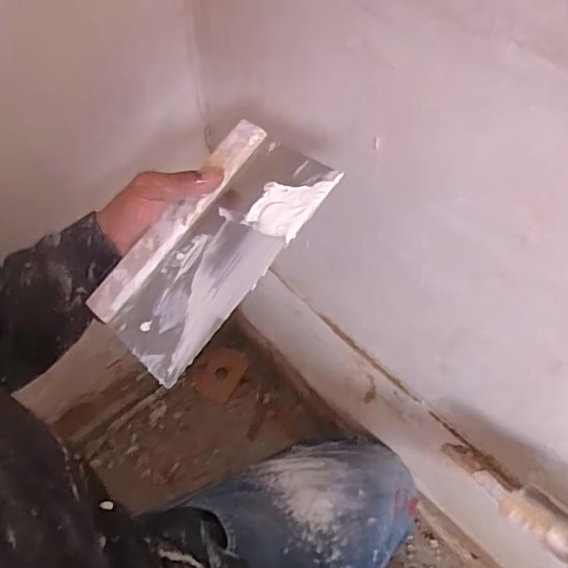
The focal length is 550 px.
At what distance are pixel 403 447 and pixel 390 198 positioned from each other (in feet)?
1.339

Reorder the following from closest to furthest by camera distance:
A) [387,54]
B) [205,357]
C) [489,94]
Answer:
[489,94], [387,54], [205,357]

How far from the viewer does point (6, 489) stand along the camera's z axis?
25.9cm

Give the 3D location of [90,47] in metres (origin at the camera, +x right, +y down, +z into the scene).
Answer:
(-0.190, -0.232, 0.537)

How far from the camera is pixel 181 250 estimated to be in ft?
1.425

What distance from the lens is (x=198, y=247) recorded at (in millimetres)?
433

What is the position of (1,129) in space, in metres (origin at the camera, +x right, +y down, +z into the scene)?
(-0.283, -0.155, 0.548)

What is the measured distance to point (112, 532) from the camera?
1.104 feet

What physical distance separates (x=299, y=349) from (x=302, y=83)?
1.496 ft

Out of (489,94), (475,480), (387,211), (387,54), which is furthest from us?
(475,480)

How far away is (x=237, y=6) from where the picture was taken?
1.686ft

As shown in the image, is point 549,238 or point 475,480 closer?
point 549,238

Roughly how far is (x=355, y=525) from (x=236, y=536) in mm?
141

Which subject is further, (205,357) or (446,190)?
(205,357)

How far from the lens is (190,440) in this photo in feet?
3.032

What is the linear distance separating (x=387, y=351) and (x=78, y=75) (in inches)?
17.36

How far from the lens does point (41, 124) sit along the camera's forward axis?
56.8 cm

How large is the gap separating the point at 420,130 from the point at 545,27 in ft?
0.407

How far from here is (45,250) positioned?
0.462 meters

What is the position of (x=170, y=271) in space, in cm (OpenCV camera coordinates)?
(-8.9, -1.0, 43.1)

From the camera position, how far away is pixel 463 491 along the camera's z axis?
0.683 meters

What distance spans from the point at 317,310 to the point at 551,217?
0.379 meters

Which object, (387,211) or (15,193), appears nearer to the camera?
(387,211)
